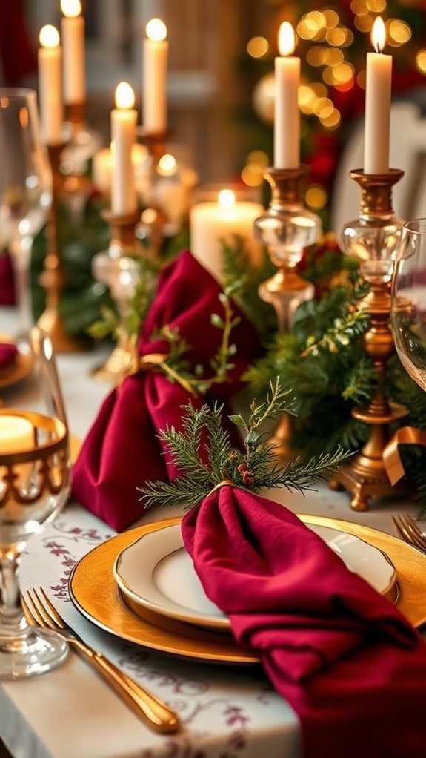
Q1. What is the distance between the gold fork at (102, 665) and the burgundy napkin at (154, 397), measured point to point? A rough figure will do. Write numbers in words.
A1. forty-one centimetres

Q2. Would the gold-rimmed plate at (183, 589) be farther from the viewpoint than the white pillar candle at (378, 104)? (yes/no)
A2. no

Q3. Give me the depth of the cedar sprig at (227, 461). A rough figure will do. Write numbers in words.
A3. one hundred thirty-nine centimetres

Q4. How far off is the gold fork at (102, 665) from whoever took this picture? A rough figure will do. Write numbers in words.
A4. one hundred twenty-six centimetres

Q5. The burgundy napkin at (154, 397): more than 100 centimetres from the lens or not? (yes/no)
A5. yes

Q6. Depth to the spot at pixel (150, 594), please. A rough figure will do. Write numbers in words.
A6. one hundred thirty centimetres

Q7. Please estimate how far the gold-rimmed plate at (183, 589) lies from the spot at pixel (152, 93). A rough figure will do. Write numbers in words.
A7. ninety-two centimetres

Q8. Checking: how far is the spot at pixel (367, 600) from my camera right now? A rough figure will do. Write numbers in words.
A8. one hundred twenty-two centimetres

